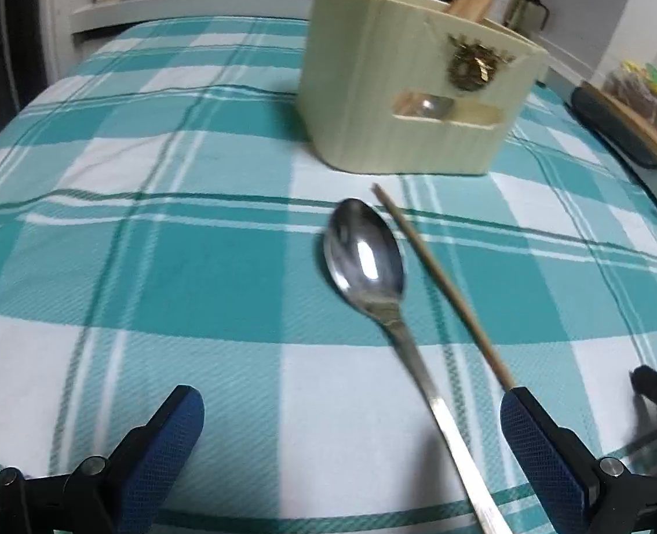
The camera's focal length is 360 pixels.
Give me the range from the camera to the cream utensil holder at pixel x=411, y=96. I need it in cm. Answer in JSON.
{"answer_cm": 20.5}
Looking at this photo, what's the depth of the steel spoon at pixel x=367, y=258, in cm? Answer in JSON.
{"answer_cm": 17.1}
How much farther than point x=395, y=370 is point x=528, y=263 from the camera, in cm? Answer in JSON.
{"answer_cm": 6.4}
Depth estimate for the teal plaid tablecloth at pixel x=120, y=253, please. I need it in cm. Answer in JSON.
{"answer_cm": 17.1}
